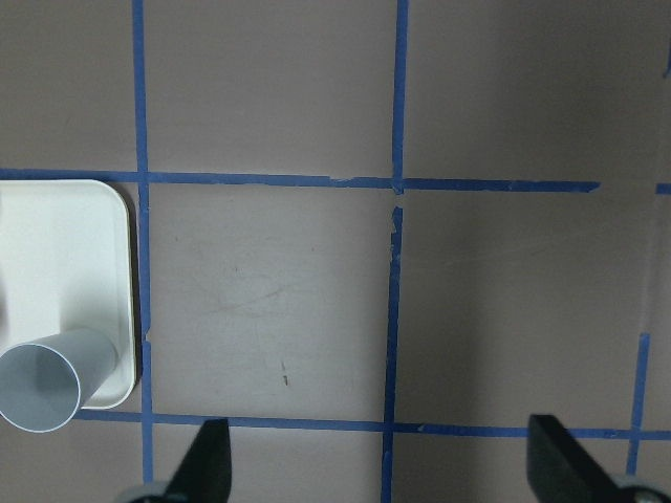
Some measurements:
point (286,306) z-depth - 47.1 centimeters
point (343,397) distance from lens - 48.0 centimeters
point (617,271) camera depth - 45.8 centimeters
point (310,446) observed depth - 48.7 centimeters
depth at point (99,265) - 46.8 centimeters
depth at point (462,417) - 47.9 centimeters
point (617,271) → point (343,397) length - 28.7 centimeters
